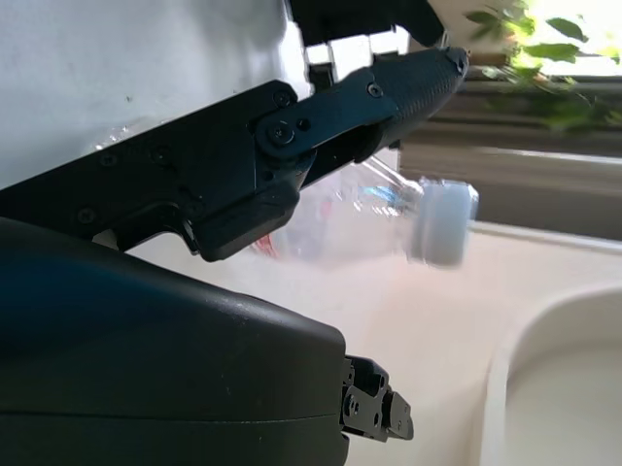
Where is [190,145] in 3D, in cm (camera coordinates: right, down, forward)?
(-2.5, -1.8, 7.5)

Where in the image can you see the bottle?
[389, 218]

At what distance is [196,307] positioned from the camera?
6.1cm

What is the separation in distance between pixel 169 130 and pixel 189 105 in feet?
0.52

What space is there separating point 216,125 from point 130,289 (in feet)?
0.13

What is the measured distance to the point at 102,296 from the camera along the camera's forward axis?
0.172 ft

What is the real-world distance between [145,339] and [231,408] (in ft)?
0.07

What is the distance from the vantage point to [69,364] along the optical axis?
49 millimetres

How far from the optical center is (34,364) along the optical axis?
0.154ft

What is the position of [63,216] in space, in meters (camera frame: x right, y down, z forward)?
(-0.044, -0.003, 0.065)

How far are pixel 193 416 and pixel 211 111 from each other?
57mm

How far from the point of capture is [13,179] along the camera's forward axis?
0.482 feet

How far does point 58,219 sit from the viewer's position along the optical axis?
0.211 feet

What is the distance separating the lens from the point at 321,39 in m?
0.25

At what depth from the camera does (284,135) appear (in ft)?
0.27
